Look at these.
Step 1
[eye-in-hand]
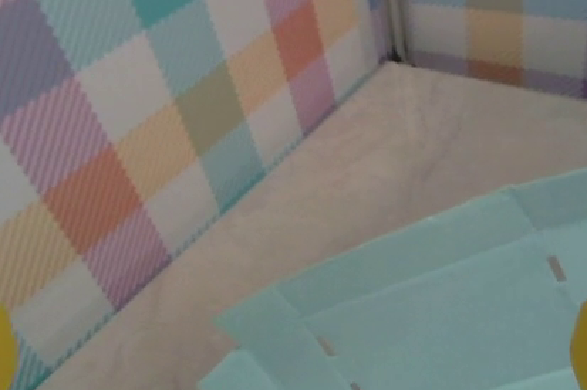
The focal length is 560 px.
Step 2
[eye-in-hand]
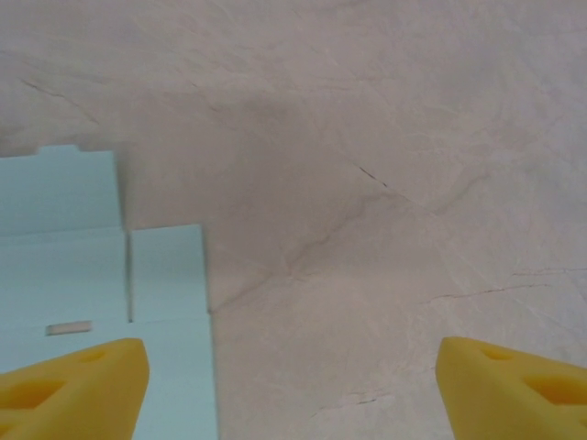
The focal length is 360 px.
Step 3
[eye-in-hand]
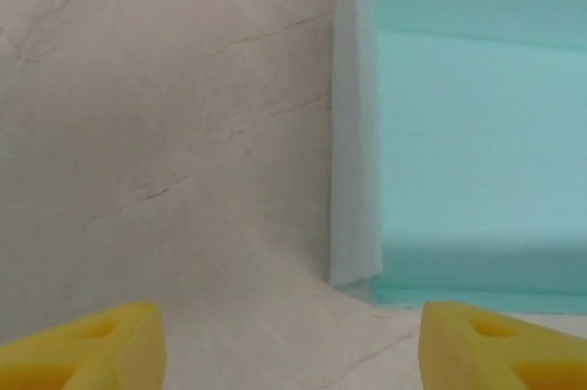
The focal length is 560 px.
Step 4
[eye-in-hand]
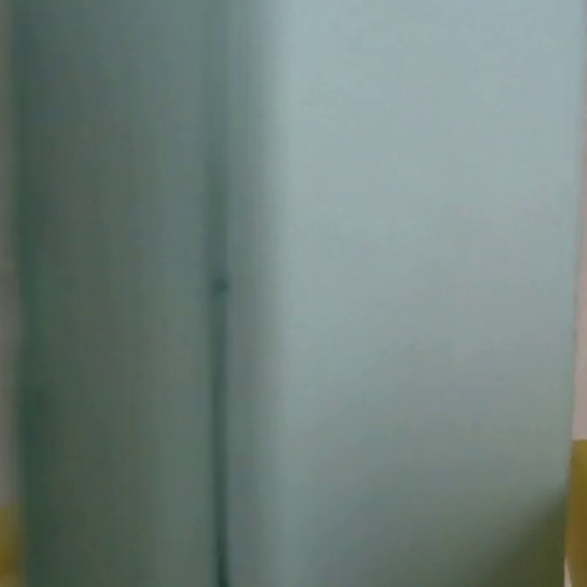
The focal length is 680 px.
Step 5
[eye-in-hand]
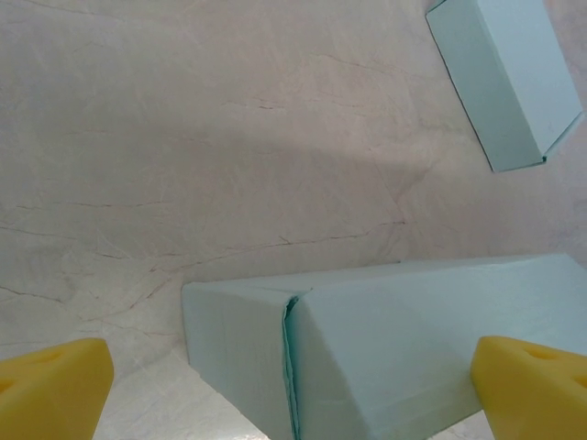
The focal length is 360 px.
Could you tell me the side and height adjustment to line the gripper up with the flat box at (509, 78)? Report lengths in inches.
6.7 inches to the right and 2.0 inches up in the gripper's own frame.
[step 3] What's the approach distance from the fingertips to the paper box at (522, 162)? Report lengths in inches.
4.5 inches more.
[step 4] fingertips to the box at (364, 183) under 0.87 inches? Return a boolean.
false
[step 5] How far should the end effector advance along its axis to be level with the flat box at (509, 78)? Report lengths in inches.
Something like 8.9 inches.
